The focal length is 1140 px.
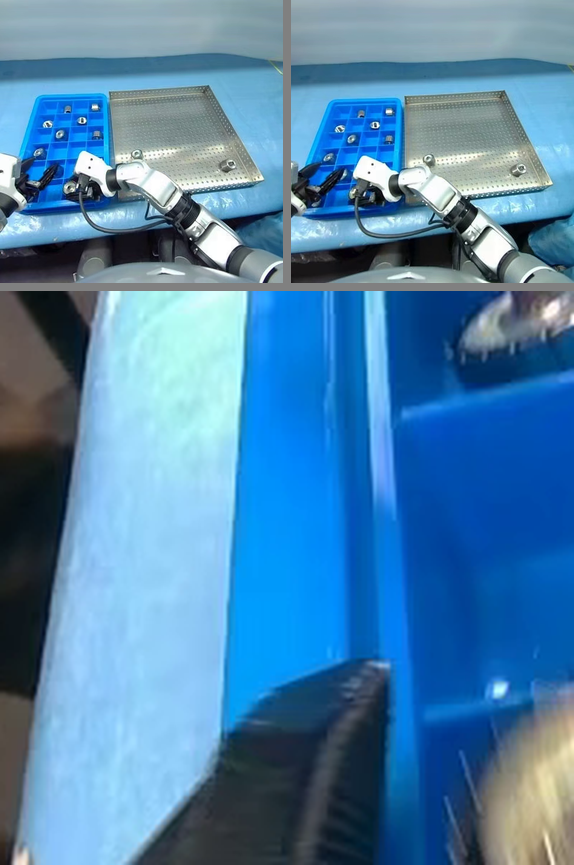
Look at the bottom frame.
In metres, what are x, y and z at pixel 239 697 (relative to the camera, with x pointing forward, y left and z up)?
(0.114, 0.004, -0.012)

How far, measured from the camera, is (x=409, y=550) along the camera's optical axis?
0.464ft

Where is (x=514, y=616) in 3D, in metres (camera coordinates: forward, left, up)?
(0.170, -0.035, -0.006)

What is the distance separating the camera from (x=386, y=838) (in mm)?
111

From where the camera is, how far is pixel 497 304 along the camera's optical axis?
7.33 inches

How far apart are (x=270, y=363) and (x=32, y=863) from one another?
0.285 ft

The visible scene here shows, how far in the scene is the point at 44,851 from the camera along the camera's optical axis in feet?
0.598

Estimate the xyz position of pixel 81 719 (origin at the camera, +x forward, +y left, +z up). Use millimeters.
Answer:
(198, 33, -24)

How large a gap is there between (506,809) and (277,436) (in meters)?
0.054

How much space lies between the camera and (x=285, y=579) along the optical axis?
12.3cm

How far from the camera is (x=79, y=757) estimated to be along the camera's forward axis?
193 millimetres

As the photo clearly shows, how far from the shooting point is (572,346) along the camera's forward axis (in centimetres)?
17.1

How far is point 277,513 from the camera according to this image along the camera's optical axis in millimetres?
129

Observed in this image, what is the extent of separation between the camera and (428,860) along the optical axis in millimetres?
114
